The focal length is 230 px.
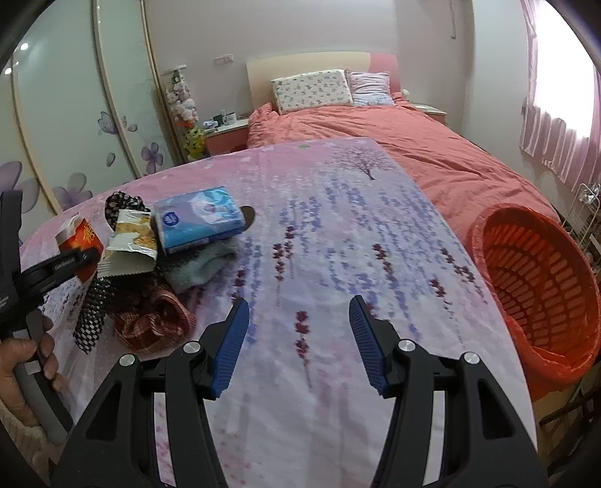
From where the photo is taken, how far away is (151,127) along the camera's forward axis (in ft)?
4.948

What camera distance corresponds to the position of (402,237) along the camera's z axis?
0.713 feet

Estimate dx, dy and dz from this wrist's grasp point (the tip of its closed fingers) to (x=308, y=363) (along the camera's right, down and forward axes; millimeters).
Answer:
(4, 44, 12)

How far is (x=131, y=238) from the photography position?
151 mm

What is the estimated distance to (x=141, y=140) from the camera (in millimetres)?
1368

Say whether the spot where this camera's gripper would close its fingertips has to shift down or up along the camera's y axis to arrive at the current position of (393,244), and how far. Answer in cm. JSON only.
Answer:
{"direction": "up", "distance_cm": 3.6}

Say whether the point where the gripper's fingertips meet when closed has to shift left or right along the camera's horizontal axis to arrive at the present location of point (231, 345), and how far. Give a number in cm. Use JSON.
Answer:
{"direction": "left", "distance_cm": 3.0}

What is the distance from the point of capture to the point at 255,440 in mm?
103

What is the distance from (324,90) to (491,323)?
2082 mm

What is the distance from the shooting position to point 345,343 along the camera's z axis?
0.489 ft

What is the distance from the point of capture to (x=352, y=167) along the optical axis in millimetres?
335

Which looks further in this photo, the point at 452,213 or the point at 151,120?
the point at 151,120

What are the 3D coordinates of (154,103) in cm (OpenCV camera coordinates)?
(-133.4, -129.2, 151.4)

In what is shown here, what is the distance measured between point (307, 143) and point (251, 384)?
422mm

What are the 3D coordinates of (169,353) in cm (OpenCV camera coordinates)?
(-10.4, 8.7, 14.8)

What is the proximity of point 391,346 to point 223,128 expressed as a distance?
2111 millimetres

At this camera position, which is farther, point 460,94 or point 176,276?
point 460,94

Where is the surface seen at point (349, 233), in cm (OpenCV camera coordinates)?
(4.9, -1.1, 22.9)

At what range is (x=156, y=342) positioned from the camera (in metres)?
0.146

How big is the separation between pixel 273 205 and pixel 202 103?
2190mm

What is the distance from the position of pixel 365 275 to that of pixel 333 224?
0.239 ft

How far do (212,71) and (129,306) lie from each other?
229.8 cm

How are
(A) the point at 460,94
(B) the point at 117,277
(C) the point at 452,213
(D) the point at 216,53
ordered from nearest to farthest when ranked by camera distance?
1. (B) the point at 117,277
2. (C) the point at 452,213
3. (D) the point at 216,53
4. (A) the point at 460,94

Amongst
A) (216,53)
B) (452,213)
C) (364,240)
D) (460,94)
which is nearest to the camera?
(364,240)

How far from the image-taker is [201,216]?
0.183 metres

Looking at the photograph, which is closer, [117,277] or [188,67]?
[117,277]

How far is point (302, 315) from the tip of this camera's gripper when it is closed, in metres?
0.044
